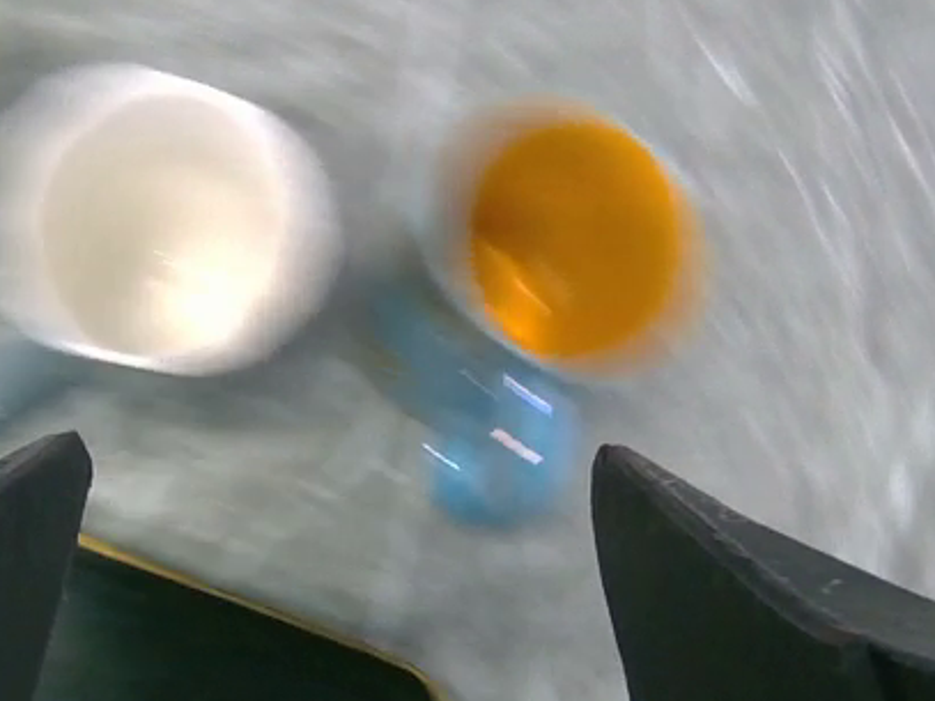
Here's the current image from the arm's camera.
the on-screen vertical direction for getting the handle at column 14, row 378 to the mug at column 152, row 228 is up
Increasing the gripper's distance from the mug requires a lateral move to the right.
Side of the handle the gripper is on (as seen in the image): right
